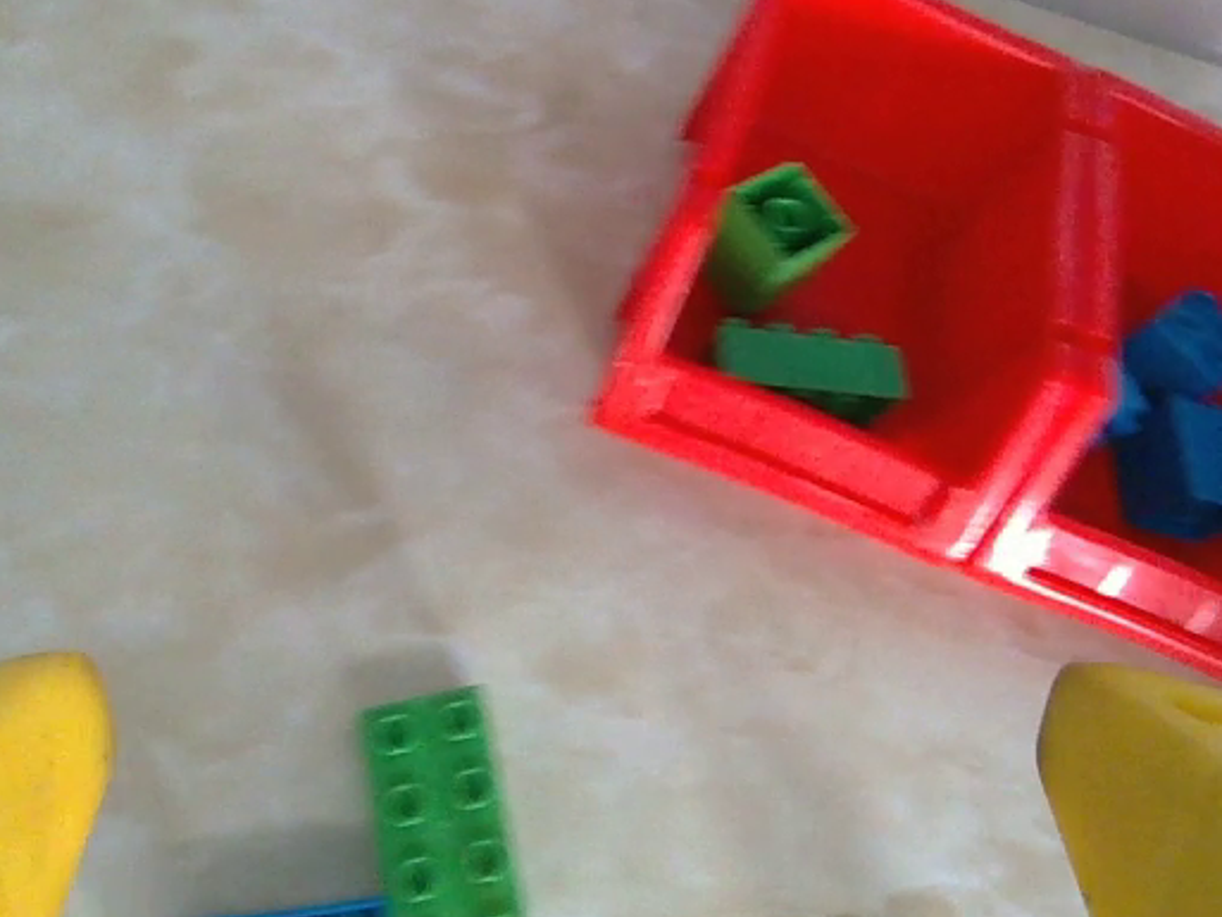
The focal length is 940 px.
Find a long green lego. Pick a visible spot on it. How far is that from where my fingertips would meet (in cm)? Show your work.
Where the fingertips would meet: at (575, 707), depth ~ 9.4 cm
Long green lego: at (441, 815), depth ~ 22.2 cm
Ahead = object depth - fingertip depth = 22.2 - 9.4 = 12.8 cm
Right of the fingertips ~ -3.1 cm
Down from the fingertips ~ 7.3 cm
Distance = sqrt(ahead**2 + right**2 + down**2) = sqrt(12.8**2 + (-3.1)**2 + 7.3**2) = 15.1 cm
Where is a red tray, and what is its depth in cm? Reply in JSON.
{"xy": [775, 458], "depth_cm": 27.7}
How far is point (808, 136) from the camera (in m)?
0.371
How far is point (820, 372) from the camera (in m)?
0.293
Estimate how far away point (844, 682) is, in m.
0.285
